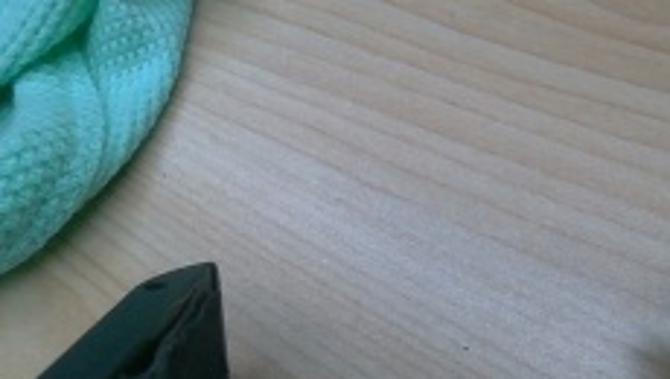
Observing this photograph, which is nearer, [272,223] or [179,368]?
[179,368]

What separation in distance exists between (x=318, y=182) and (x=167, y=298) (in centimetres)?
5.0

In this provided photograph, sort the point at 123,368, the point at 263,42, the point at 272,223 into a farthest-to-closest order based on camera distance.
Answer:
the point at 263,42
the point at 272,223
the point at 123,368

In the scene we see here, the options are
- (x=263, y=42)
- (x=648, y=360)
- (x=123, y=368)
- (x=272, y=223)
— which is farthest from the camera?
(x=263, y=42)

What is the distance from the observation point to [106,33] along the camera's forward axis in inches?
5.35

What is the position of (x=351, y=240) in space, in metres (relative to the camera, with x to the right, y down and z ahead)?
(0.003, 0.010, 0.118)

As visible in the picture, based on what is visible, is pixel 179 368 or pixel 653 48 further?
pixel 653 48

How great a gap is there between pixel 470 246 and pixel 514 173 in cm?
1.8

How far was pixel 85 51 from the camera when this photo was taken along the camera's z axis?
0.137m

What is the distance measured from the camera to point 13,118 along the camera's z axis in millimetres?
125

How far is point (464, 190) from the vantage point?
12.1 cm

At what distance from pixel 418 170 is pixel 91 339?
0.071m

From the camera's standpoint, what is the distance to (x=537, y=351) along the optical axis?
10.3 centimetres

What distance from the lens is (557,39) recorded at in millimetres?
139

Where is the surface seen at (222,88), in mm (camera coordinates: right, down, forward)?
(-23, -21, 140)

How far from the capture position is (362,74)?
13.9cm

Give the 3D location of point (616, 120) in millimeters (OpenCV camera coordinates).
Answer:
(58, -14, 126)

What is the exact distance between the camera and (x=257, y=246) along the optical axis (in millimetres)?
119

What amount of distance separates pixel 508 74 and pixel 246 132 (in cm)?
5.6

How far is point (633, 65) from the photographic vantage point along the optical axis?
0.133m

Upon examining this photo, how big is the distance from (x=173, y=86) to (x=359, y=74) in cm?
3.9

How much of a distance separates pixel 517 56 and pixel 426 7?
0.024m

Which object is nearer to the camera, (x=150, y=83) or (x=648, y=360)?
(x=648, y=360)
